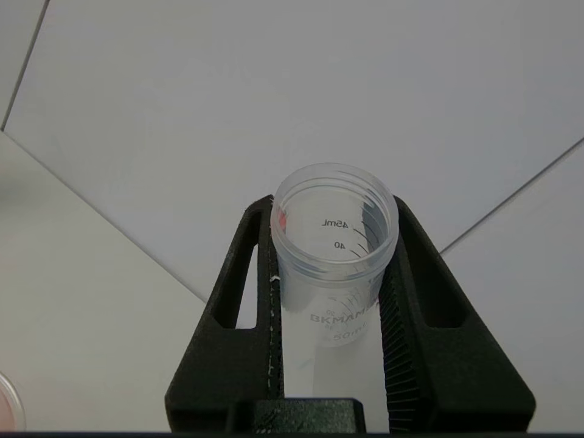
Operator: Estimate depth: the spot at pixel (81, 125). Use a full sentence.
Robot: The scene depth at the spot at pixel (81, 125) is 379 mm.
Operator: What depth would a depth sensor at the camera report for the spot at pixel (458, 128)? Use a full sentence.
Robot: From where the picture was taken, the spot at pixel (458, 128) is about 294 mm away.
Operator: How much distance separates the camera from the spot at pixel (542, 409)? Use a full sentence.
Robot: Measured from the camera, the spot at pixel (542, 409) is 373 mm away.
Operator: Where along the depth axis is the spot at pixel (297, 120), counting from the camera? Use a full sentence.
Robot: The camera is separated from the spot at pixel (297, 120) by 323 mm.
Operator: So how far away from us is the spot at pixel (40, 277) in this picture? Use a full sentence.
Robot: The camera is separated from the spot at pixel (40, 277) by 322 mm.
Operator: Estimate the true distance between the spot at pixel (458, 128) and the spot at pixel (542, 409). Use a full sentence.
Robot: The spot at pixel (542, 409) lies at a distance from the spot at pixel (458, 128) of about 286 mm.
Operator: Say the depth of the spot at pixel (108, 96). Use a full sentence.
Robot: In camera coordinates, the spot at pixel (108, 96) has a depth of 359 mm.
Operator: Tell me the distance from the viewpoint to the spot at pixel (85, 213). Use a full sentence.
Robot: Measured from the camera, the spot at pixel (85, 213) is 400 mm away.
